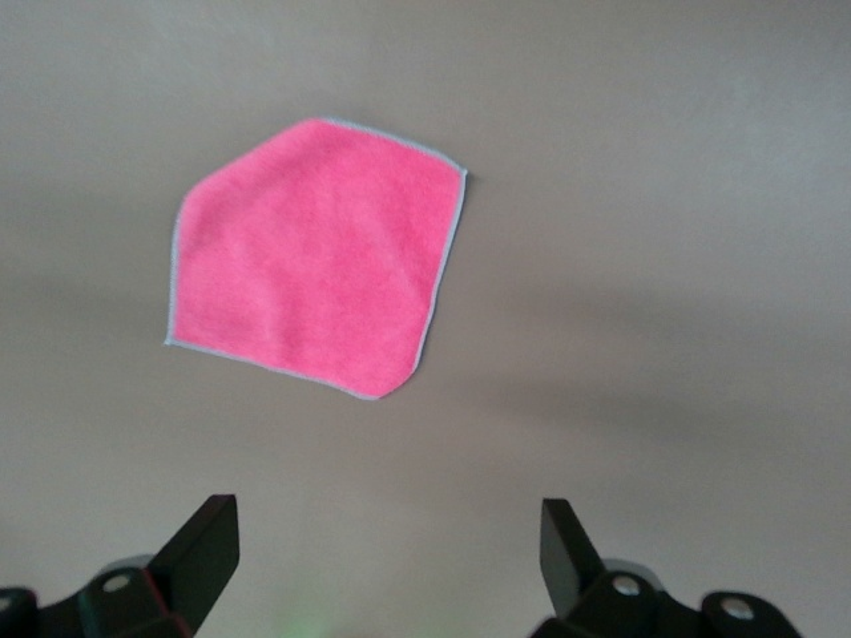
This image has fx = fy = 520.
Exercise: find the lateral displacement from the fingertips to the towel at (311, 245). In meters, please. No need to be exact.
Approximately 0.09 m to the left.
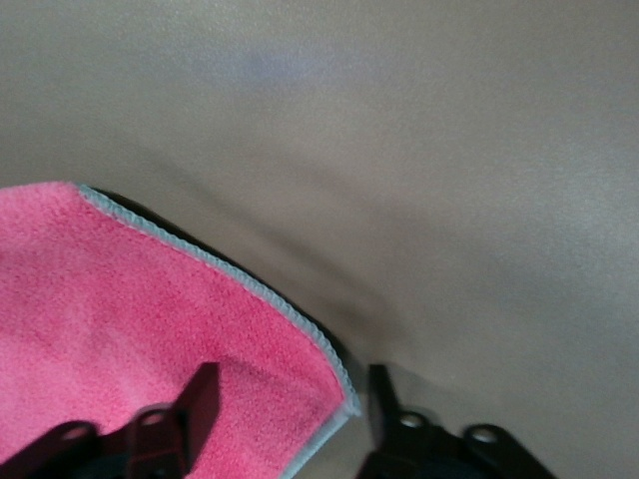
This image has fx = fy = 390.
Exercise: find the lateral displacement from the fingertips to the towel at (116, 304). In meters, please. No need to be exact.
Approximately 0.07 m to the left.
